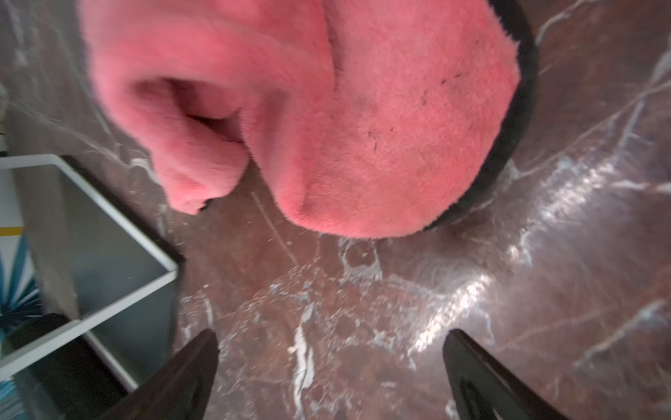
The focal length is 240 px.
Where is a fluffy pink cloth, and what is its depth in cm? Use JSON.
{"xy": [360, 95], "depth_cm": 11.7}
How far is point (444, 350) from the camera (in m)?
0.097
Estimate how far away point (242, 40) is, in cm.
8.0
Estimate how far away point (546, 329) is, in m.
0.113
